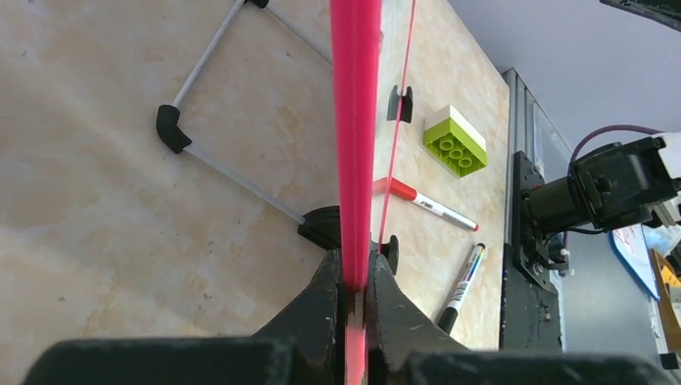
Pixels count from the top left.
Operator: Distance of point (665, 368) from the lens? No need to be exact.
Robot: 70cm
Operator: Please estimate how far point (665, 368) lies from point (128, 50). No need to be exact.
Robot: 91cm
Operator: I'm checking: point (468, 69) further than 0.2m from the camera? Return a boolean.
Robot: true
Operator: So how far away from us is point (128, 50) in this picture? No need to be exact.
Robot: 24cm
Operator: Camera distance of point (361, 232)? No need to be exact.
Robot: 10cm
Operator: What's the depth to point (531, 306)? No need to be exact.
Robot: 45cm
